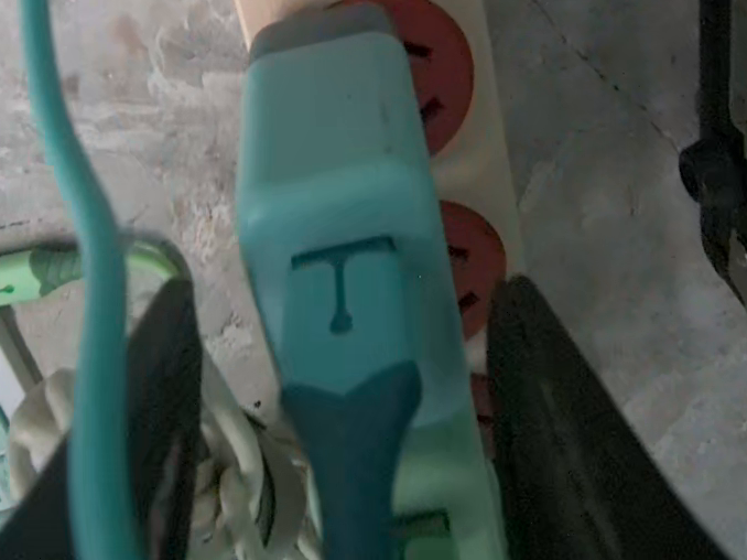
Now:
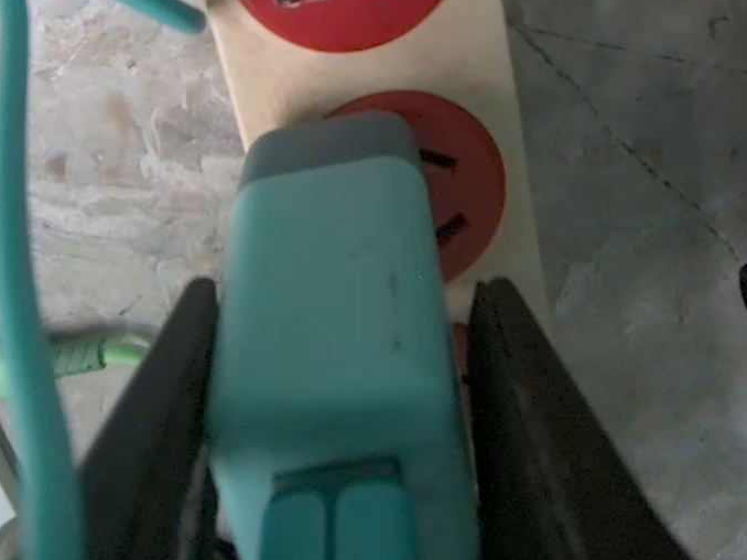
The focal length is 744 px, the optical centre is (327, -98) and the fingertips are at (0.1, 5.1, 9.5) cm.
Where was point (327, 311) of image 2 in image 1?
[323, 140]
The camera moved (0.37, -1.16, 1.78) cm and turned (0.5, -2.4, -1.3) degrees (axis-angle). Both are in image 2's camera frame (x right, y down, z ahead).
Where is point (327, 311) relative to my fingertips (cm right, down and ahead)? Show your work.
In image 1: (323, 140)
Lens distortion: small
With the camera's turn undone = (323, 140) rotated by (-0.5, 2.4, 1.3) degrees = (349, 148)
Shift in y = 148 - 311 = -163 px
Pixels from centre = 148 - (-98) = 246 px
Depth = (focal length * move down - pixels from centre * move ahead) / shift = (744 * (-1.16) - 246 * 1.78) / (-163) = (-863.04 - 437.88) / (-163) = -1300.92 / (-163) = 8.0 cm
Right of the camera ≈ 0.0 cm
Down from the camera ≈ 4.1 cm
From the fingertips = (right, down, depth) - fingertips = (0.0, 4.1, 8.0) - (0.1, 5.1, 9.5) = (-0.1, -1.0, -1.5) cm
If I closed now, would that point be between the fingertips? maybe
